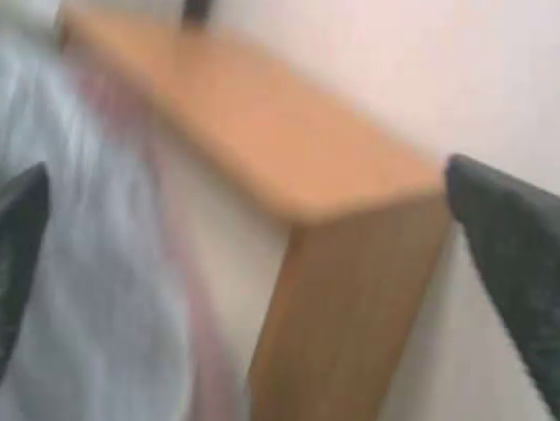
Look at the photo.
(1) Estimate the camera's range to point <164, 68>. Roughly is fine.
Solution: 53cm.
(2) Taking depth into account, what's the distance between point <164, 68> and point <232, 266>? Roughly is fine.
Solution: Straight line: 19cm.
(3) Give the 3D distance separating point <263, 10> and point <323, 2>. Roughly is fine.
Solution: Looks like 11cm.
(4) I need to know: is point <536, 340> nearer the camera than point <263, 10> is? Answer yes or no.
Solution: Yes.
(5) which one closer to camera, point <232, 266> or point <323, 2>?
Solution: Looks like point <232, 266>.
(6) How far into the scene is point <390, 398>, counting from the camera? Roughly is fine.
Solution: It's about 72cm away.
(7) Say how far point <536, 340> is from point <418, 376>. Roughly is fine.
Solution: Roughly 62cm.
